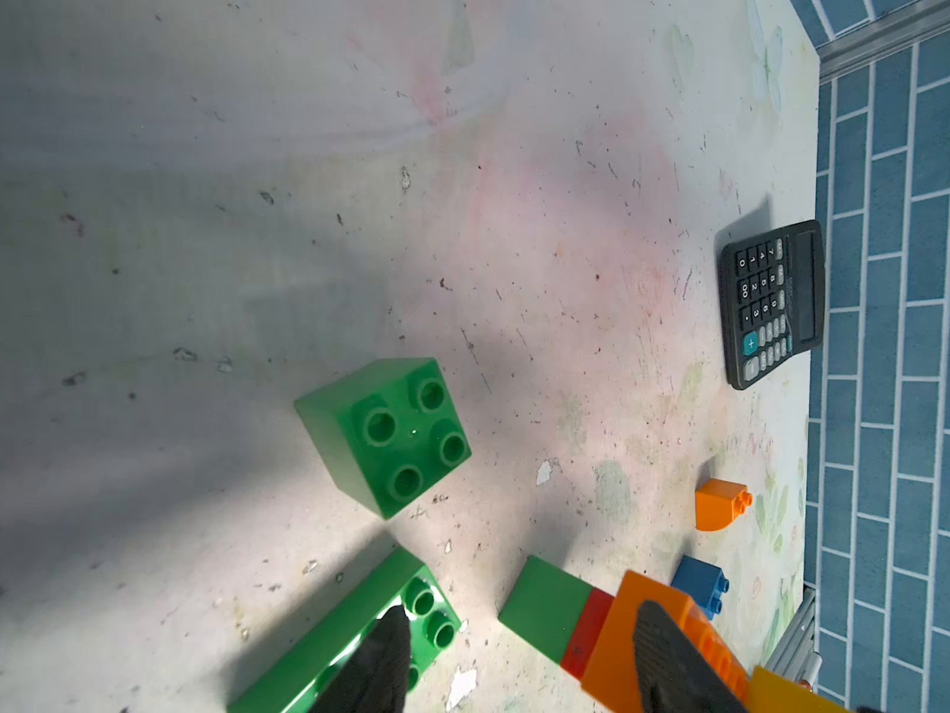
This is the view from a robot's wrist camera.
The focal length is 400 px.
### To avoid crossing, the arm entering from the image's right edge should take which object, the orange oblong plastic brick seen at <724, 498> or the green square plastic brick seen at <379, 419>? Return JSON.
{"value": "the orange oblong plastic brick"}

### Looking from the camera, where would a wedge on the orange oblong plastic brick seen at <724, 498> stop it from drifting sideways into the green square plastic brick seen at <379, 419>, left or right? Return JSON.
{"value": "left"}

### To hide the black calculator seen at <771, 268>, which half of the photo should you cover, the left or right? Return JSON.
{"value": "right"}

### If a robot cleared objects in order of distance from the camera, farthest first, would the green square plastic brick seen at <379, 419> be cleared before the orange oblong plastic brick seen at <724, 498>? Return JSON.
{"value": "no"}

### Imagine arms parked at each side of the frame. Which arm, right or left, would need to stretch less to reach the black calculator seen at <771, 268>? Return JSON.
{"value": "right"}

